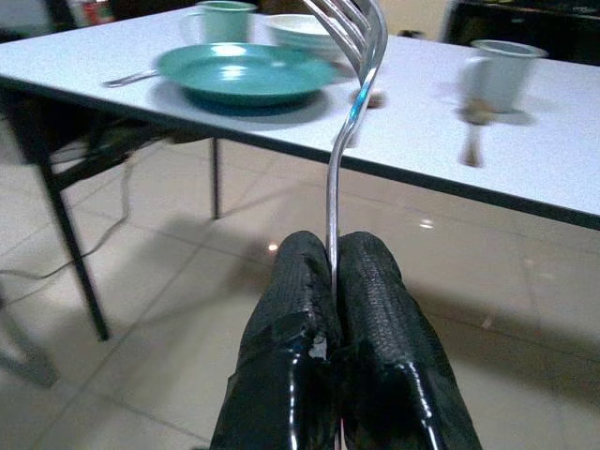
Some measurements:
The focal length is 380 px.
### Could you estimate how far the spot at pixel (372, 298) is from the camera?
6.7 cm.

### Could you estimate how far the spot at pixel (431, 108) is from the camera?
52.2 cm.

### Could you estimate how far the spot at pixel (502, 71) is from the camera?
47.3 cm.

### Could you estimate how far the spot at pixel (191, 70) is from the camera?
51.1 cm.

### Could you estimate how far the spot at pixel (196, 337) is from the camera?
96.6 cm.

